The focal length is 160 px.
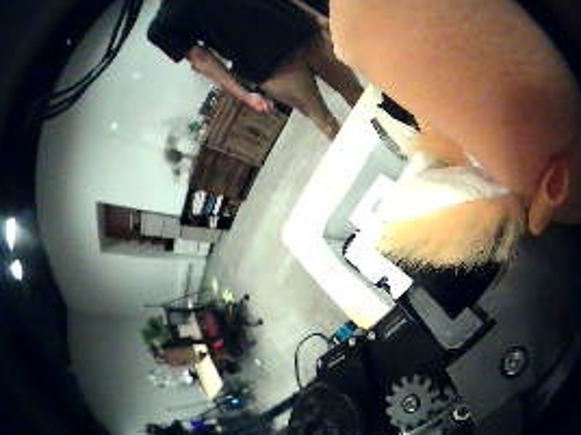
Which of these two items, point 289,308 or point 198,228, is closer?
point 289,308

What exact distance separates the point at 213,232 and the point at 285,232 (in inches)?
99.31

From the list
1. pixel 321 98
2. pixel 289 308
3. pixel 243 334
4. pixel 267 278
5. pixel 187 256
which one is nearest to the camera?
pixel 321 98

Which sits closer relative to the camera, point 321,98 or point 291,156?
point 321,98

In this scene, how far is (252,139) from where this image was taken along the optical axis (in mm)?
1961

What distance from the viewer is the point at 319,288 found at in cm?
128.9

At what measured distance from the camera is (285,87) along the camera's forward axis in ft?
2.134

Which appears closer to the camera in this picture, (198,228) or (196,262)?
(198,228)

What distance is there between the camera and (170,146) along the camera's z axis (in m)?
1.697

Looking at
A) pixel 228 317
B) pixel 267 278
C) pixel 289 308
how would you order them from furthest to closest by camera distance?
pixel 228 317, pixel 267 278, pixel 289 308

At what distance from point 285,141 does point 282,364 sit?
105.32 inches

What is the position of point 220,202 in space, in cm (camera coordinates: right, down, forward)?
(-103.7, -22.0, 231.6)

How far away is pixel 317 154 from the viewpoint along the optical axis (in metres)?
1.510

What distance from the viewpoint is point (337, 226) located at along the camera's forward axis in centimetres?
28.1

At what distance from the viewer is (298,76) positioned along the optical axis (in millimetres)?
609

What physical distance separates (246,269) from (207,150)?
160.1 centimetres

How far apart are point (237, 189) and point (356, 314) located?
7.359ft

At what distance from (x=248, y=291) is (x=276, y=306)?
0.582 m

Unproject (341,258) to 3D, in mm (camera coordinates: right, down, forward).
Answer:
(78, 64, 240)

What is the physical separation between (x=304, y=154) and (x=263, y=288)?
1582mm

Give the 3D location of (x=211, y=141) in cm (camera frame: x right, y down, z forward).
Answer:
(-95.1, -88.6, 173.8)

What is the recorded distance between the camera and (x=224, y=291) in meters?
2.587

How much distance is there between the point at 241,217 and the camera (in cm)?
243.8
